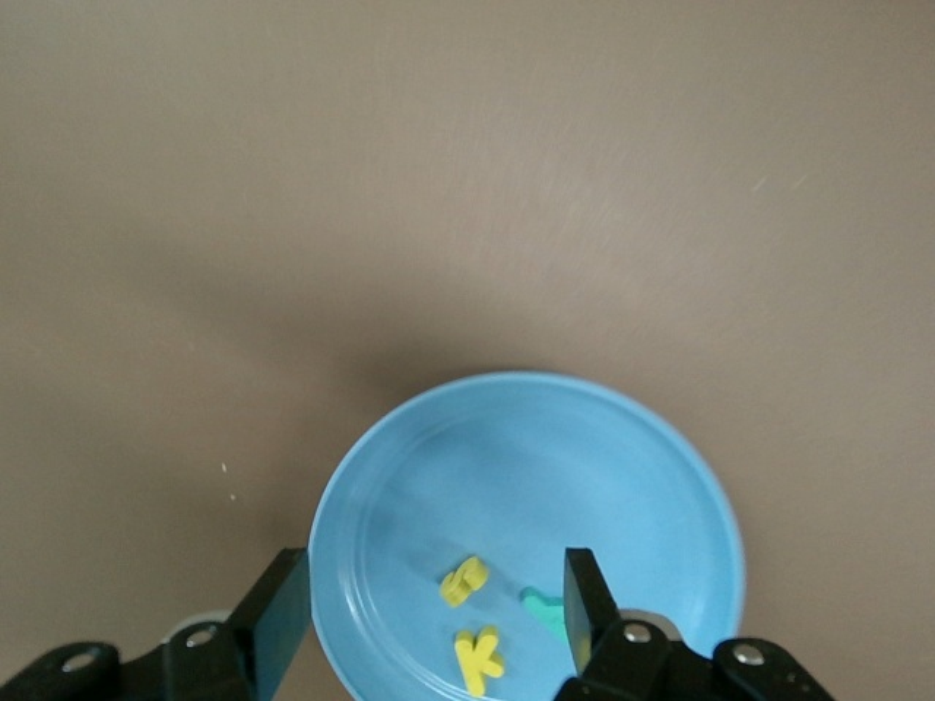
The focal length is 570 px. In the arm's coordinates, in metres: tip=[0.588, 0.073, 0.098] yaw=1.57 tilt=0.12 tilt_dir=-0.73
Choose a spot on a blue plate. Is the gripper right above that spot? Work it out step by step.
Blue plate: at (512, 468)
Where the gripper would land: (467, 450)
Offset right in the picture ~ 0.021 m
Offset up in the picture ~ -0.009 m
Picture right, in the arm's axes = (cos(yaw), sin(yaw)) = (cos(1.57), sin(1.57)) = (0.001, 1.000)
Picture up, in the arm's axes = (-sin(yaw), cos(yaw)) = (-1.000, 0.001)
Move = offset right * picture right + offset up * picture up = 0.021 * (0.001, 1.000) + (-0.009) * (-1.000, 0.001) = (0.009, 0.021) m
New position = tip + move = (0.588, 0.073) + (0.009, 0.021) = (0.597, 0.094) m
Length of the move = sqrt(0.009**2 + 0.021**2) = 0.023 m
Lined up (within 0.02 m)? 0.023 >= 0.02, so no
